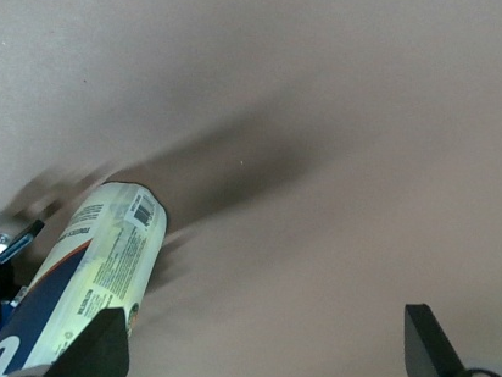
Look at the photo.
left or right to line up w/ the can at (x=98, y=265)?
[1] left [2] right
[1] left
